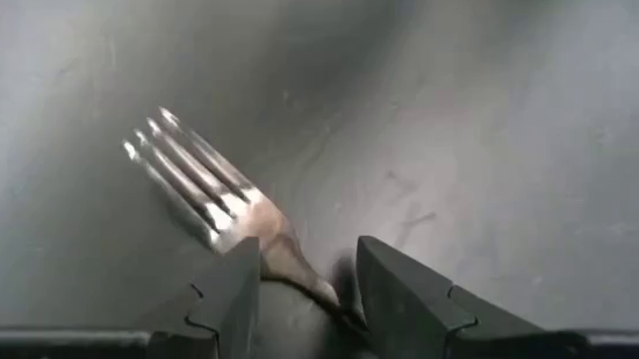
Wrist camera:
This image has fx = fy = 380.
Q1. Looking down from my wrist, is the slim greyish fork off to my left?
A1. Yes.

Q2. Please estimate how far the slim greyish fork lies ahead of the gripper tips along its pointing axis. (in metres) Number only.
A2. 0.020

